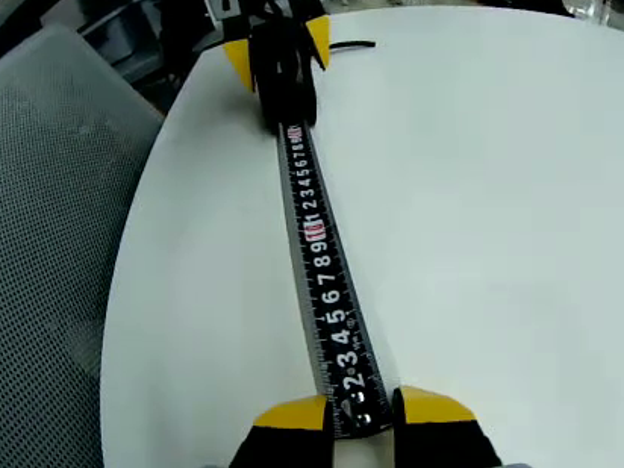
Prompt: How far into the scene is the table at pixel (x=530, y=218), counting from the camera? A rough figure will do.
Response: 0.16 metres

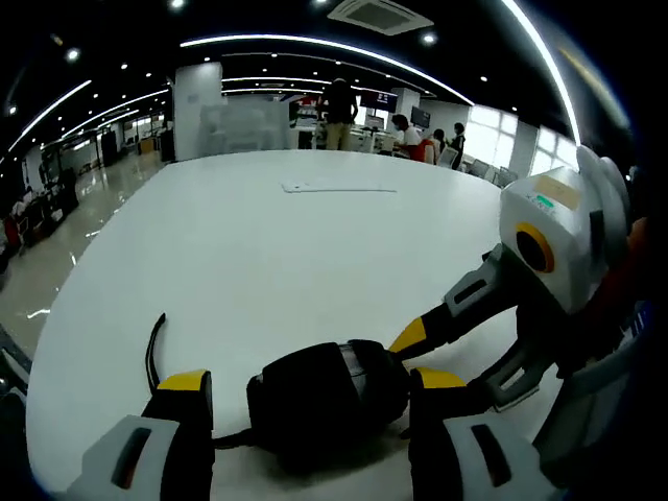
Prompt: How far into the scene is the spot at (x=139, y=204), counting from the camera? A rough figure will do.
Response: 0.44 metres

